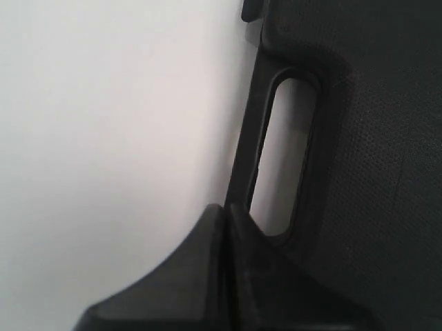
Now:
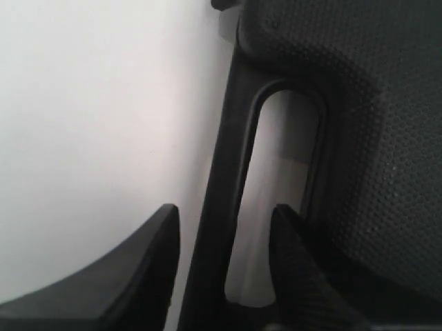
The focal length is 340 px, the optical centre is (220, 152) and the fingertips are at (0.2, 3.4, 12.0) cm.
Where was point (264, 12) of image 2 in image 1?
[279, 22]
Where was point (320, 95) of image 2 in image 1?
[316, 76]
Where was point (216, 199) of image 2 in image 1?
[245, 146]
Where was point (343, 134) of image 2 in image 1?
[330, 100]
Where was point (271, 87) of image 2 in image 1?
[284, 72]
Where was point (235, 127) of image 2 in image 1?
[258, 99]
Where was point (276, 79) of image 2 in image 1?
[287, 67]
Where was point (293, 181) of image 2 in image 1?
[298, 146]
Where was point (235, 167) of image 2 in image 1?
[258, 126]
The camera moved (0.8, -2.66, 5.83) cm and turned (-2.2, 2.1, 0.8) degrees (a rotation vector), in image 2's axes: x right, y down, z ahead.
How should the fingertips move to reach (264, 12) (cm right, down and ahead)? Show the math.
Match in image 1: (279, 22)
Lens distortion: small
With the camera's turn undone = (279, 22) rotated by (2.2, -2.1, -0.8) degrees = (265, 7)
Shift in y = 7 - 12 = -5 px, too small to triangulate
Depth by eye: about 10.1 cm
Right of the camera = (x - centre x) * depth / focal length = (264 - 220) * 10.1 / 340 = 1.3 cm
Down from the camera = (y - centre y) * depth / focal length = (12 - 152) * 10.1 / 340 = -4.2 cm
From the fingertips = (right, down, depth) - fingertips = (1.3, -4.2, 10.1) - (0.2, 3.4, 12.0) = (1.1, -7.6, -1.9) cm
Between the fingers? no
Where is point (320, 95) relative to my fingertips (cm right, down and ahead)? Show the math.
Match in image 1: (316, 76)
Lens distortion: small
With the camera's turn undone = (316, 76) rotated by (2.2, -2.1, -0.8) degrees = (302, 62)
Shift in y = 62 - 95 = -33 px
Pixels from centre = 62 - 152 = -90 px
Depth = (focal length * move down - pixels from centre * move ahead) / shift = (340 * (-2.66) - (-90) * 5.83) / (-33) = (-904.4 - (-524.7)) / (-33) = -379.7 / (-33) = 11.5 cm
Right of the camera = (x - centre x) * depth / focal length = (320 - 220) * 11.5 / 340 = 3.4 cm
Down from the camera = (y - centre y) * depth / focal length = (95 - 152) * 11.5 / 340 = -1.9 cm
From the fingertips = (right, down, depth) - fingertips = (3.4, -1.9, 11.5) - (0.2, 3.4, 12.0) = (3.2, -5.3, -0.5) cm
Between the fingers? no
